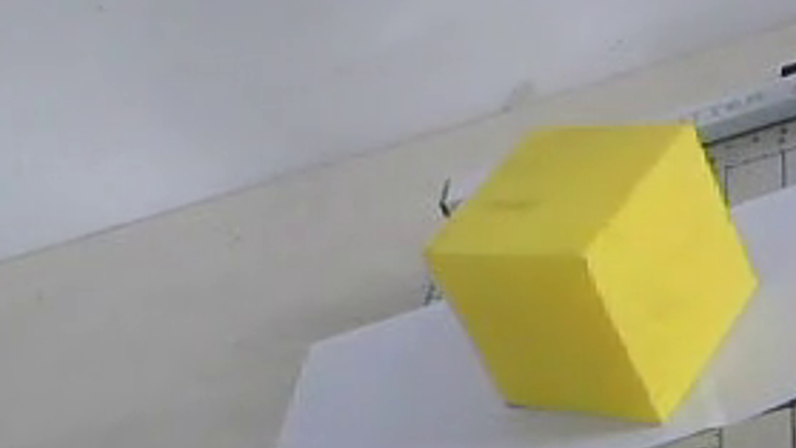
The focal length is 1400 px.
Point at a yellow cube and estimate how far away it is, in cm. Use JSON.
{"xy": [594, 275], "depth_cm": 35.6}
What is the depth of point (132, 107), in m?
0.709
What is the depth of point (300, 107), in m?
0.697
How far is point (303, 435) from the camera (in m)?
0.454
